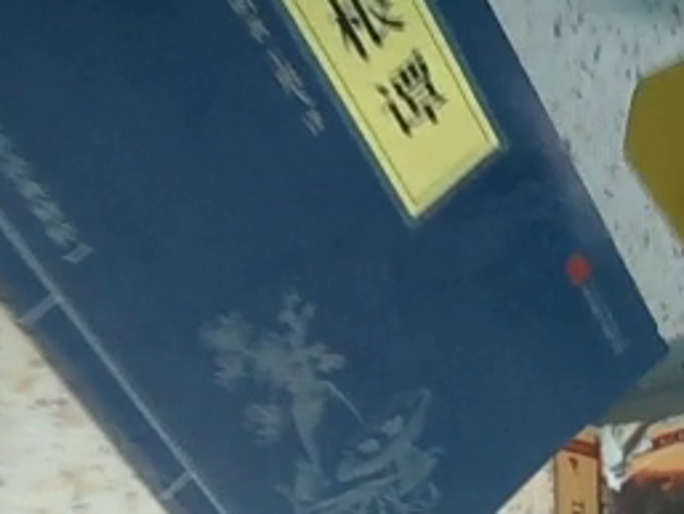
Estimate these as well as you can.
Looking at this photo, is the yellow title label @ (355,3) or point (546,344) farther from where the picture was taken? point (546,344)
What is the direct line distance between the yellow title label @ (355,3) and point (360,400)? (Unit: cm) 9.0
How much extra depth does point (584,43) have over point (251,424)? (Unit: cm) 6.5
At what distance from the camera does point (360,400) appear? (Unit: cm) 24.2
Distance of point (541,150) from the lens? (Unit: cm) 26.4
